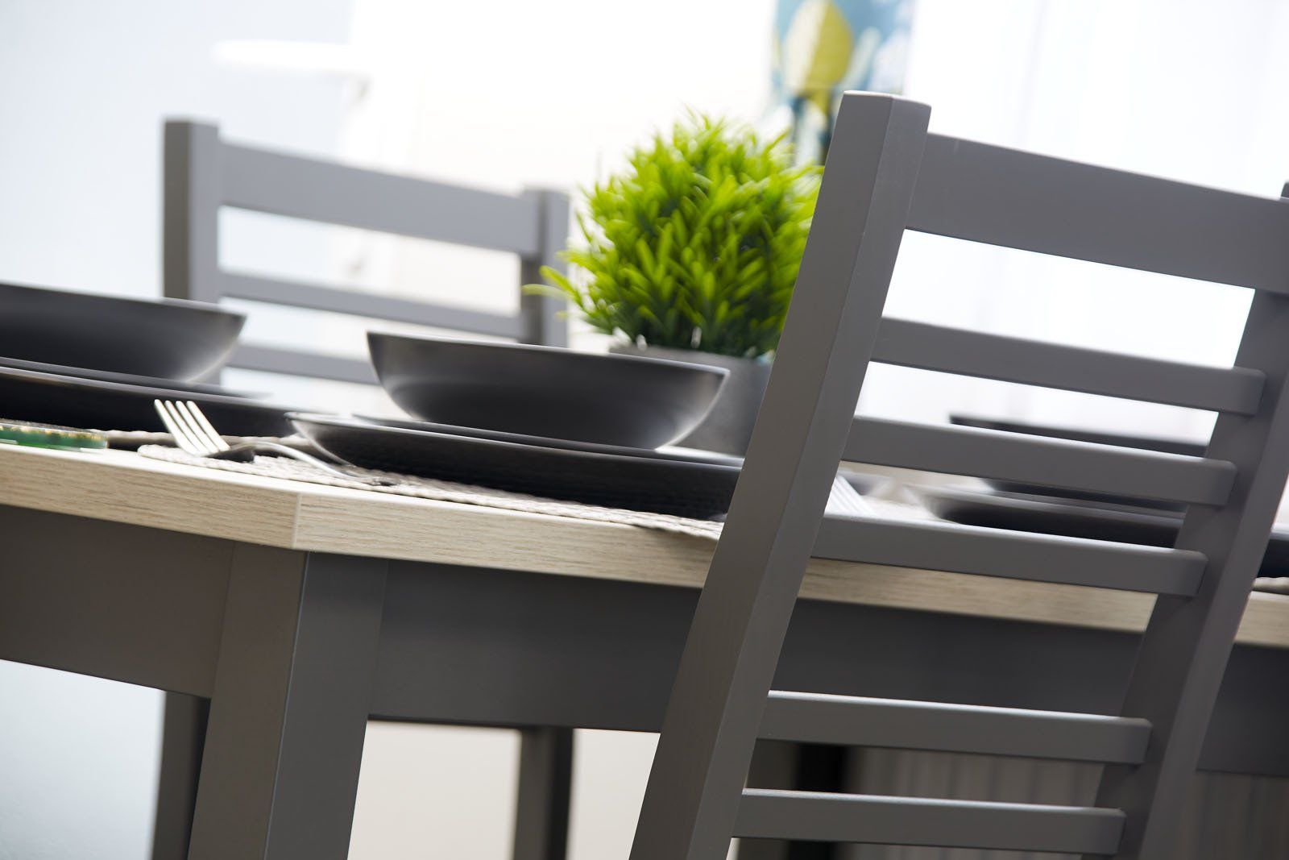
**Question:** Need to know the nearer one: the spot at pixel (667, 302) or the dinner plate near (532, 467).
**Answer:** the dinner plate near (532, 467)

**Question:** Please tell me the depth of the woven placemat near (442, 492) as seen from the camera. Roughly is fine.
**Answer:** 117 cm

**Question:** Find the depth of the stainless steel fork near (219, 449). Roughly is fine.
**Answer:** 124 cm

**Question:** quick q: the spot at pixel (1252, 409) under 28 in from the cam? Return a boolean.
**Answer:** false

